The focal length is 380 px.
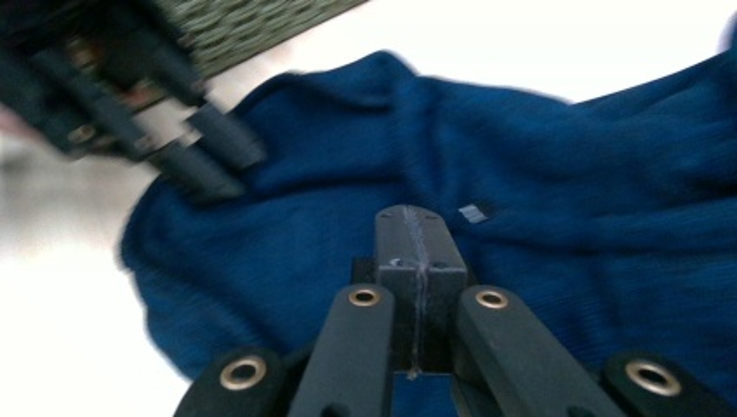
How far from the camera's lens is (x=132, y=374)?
0.177m

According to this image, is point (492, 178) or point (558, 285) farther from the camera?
point (492, 178)

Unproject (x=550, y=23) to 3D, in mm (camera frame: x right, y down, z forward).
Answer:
(131, -133, 269)

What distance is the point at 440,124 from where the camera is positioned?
217 mm

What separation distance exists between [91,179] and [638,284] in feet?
1.046

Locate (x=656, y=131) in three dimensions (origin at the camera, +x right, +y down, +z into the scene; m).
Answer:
(0.148, -0.040, 0.193)

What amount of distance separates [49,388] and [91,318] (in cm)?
3.3

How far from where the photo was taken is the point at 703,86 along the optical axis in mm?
205

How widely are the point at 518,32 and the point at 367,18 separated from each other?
117 millimetres

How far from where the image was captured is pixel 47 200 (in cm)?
24.5

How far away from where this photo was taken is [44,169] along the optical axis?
26.2 cm

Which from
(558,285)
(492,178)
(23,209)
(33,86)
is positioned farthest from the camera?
(23,209)

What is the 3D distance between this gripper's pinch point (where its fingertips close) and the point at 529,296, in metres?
0.092

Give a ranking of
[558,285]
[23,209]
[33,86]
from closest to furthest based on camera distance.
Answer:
1. [33,86]
2. [558,285]
3. [23,209]

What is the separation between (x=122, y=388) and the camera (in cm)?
17.4

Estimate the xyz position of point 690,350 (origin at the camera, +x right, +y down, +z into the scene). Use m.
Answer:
(0.123, 0.054, 0.143)

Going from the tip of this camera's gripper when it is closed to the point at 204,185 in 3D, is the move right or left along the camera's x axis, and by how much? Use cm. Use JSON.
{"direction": "left", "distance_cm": 8.8}

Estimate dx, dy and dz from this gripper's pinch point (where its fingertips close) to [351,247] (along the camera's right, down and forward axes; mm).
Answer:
(-17, 14, 82)

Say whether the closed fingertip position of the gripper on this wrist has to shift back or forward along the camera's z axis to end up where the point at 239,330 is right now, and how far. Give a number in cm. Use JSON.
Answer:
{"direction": "forward", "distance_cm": 5.8}

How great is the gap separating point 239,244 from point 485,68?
19.3 centimetres

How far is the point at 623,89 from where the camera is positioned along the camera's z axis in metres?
0.223

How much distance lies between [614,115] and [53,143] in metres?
0.269

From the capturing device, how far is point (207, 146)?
0.202m

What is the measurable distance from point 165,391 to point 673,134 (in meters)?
0.276

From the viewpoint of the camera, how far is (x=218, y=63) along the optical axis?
0.286m

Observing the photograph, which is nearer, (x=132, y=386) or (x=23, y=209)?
(x=132, y=386)
